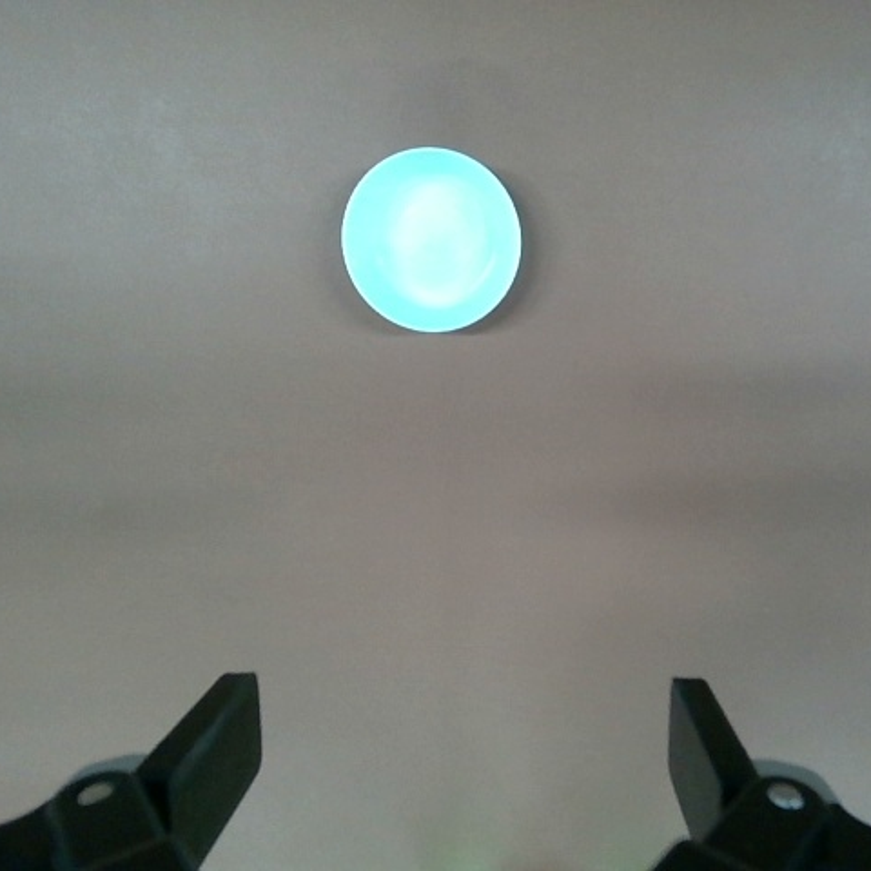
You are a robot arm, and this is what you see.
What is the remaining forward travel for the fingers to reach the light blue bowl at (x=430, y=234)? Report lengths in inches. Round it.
14 inches along the approach axis.
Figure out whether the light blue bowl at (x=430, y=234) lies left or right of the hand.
I'd say left.
